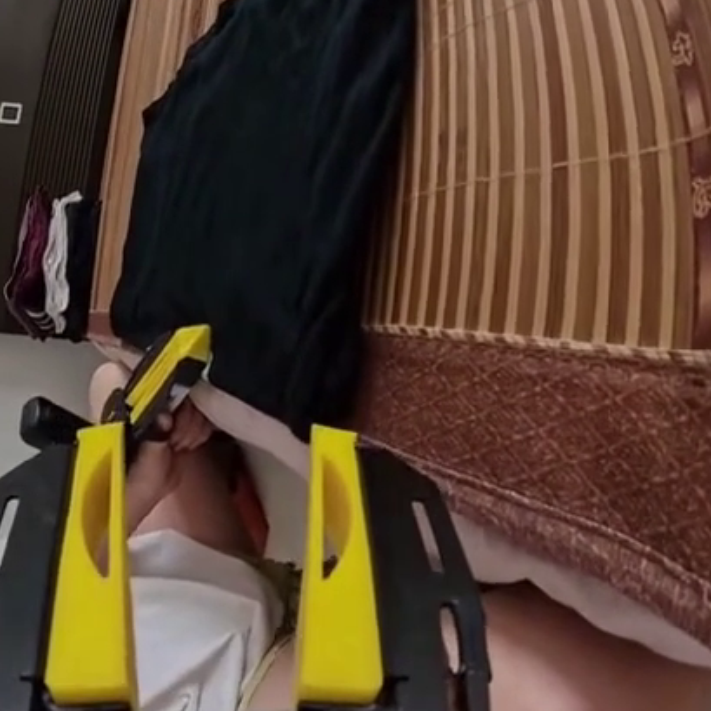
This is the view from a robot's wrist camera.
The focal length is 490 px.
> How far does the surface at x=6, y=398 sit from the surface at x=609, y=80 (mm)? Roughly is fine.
about 2742 millimetres
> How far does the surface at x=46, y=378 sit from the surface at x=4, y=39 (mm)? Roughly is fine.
about 1887 millimetres
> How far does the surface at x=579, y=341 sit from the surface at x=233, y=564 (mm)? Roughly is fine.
about 943 millimetres
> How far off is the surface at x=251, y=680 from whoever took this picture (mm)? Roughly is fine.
about 706 millimetres
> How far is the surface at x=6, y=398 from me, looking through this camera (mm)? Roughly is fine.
about 2127 millimetres
